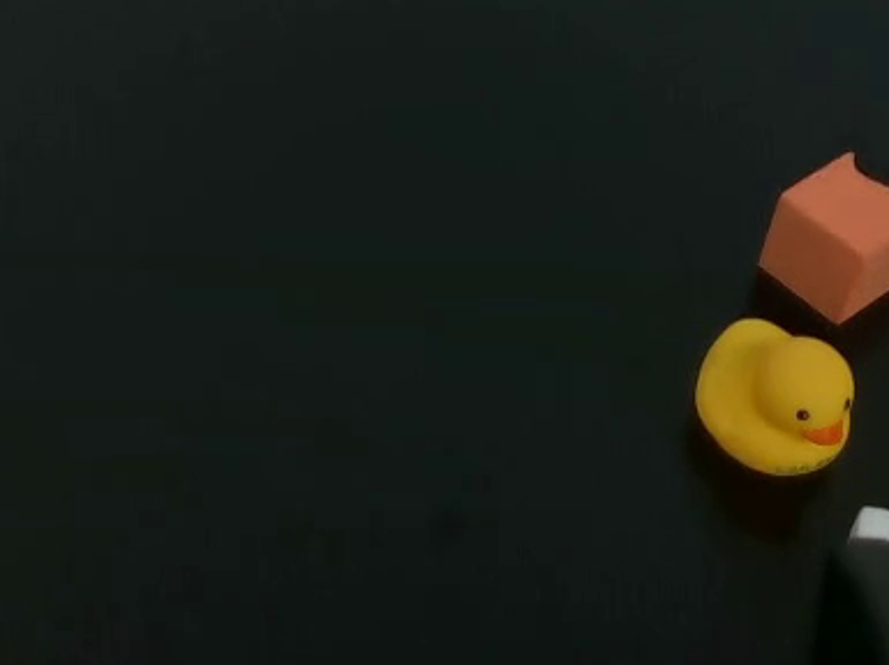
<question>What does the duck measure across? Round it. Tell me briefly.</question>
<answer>I'd say 5cm.</answer>
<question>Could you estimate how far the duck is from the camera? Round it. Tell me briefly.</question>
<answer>The depth is 44cm.</answer>
